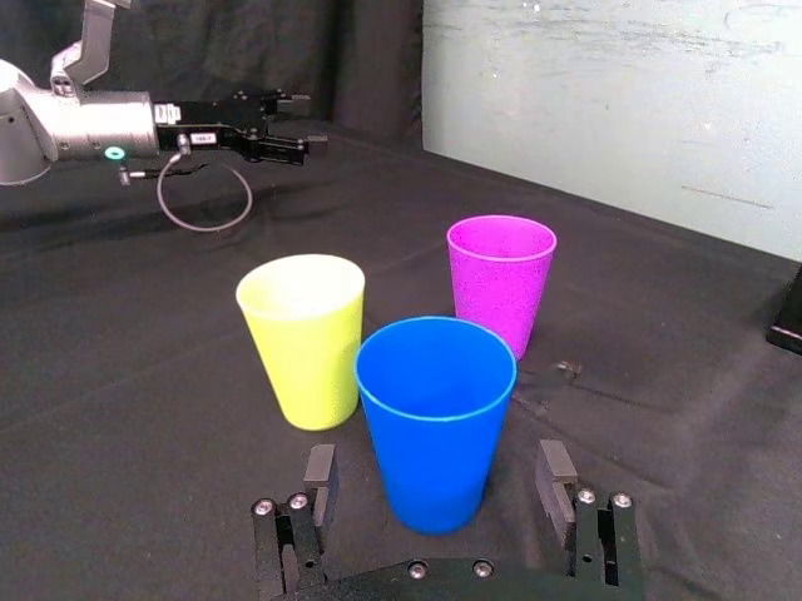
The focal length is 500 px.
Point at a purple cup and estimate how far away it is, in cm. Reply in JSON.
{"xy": [514, 247], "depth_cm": 32.3}
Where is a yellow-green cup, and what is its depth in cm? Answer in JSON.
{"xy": [298, 301], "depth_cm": 27.6}
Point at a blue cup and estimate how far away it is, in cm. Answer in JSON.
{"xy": [435, 376], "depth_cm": 23.4}
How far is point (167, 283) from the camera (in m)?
0.417
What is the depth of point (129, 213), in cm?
55.1
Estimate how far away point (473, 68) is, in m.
0.961
